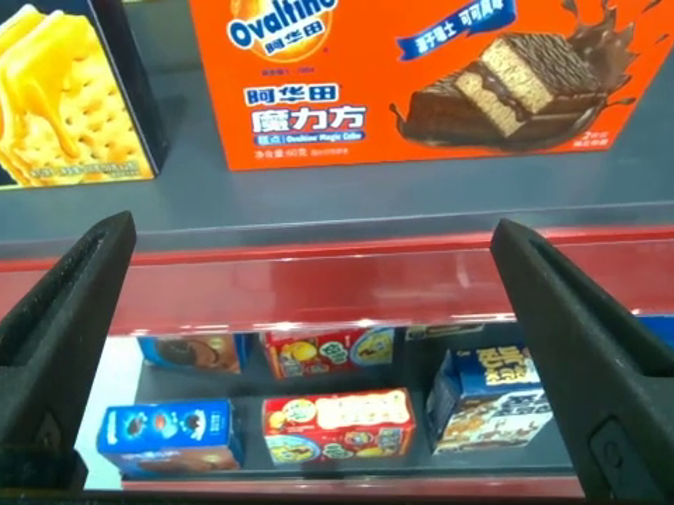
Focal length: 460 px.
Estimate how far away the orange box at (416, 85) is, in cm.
21.7
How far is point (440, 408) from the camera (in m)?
0.45
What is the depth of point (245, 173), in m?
0.26
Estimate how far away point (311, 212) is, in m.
0.23
